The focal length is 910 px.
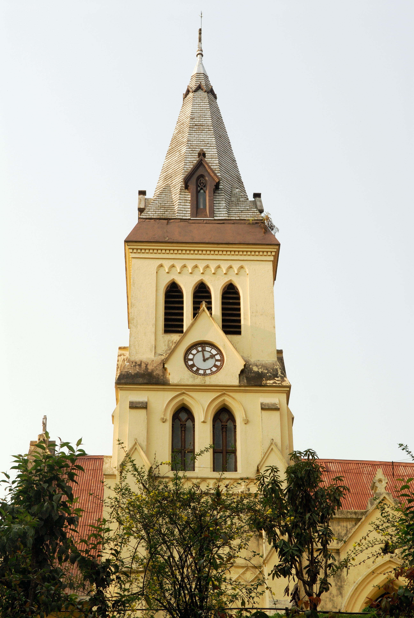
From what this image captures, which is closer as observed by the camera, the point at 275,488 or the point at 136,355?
the point at 275,488

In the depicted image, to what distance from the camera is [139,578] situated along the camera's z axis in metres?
25.0

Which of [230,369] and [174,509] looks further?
[230,369]

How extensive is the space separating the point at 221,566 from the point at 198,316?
14460 mm

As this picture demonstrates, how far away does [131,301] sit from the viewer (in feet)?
104

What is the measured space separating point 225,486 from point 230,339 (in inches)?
454

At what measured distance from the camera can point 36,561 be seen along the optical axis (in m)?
18.2

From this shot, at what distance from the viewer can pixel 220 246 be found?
108ft

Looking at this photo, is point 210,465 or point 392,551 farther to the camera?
point 210,465

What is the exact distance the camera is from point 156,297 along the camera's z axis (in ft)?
105

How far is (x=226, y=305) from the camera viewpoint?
106 feet

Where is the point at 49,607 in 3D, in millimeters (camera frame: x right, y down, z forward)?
(-2837, 5373, 16422)

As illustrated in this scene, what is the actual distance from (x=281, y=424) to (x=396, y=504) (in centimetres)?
562

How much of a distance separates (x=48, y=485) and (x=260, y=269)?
15.8 m

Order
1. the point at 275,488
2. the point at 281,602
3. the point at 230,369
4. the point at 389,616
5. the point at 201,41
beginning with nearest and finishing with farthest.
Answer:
the point at 389,616
the point at 275,488
the point at 281,602
the point at 230,369
the point at 201,41

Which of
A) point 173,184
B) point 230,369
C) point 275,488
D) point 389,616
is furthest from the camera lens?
point 173,184

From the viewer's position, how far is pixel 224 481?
94.0 feet

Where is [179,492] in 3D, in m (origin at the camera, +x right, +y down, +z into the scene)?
(-0.59, 3.92, 19.48)

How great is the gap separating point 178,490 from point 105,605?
11.1ft

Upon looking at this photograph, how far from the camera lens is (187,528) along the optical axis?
1866cm

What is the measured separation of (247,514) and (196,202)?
17405 millimetres

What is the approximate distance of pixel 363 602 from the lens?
25625mm

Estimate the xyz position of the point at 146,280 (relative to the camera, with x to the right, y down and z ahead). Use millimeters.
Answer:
(-2146, -1007, 32281)
